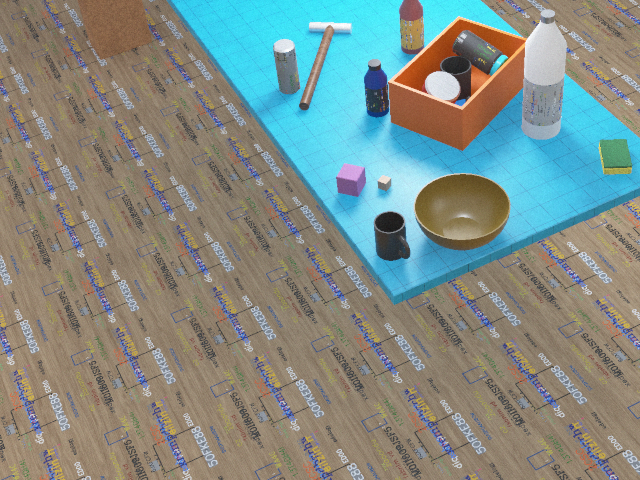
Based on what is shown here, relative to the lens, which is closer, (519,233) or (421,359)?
(519,233)

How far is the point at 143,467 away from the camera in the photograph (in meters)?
3.06

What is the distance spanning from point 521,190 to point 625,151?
0.25 metres

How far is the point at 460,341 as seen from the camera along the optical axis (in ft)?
10.71

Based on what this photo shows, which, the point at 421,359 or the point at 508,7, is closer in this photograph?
the point at 421,359

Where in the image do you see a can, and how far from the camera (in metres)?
(442, 86), 2.512 metres

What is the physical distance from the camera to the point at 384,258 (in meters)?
2.28

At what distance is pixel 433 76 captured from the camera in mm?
2520

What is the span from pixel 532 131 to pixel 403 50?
46.0 centimetres

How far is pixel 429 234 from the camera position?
2.23 metres

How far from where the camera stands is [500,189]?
90.39 inches

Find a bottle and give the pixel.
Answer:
(543, 79)

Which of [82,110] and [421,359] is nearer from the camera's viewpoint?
[421,359]

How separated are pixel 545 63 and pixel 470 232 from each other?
1.316ft

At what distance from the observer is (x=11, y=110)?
4282 mm

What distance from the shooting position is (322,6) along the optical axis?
2.97 meters

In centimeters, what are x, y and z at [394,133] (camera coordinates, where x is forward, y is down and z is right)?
(256.8, -24.9, 17.5)

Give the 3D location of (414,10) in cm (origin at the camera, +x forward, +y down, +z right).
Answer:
(269.1, -56.3, 23.2)

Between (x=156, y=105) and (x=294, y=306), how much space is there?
120.5cm
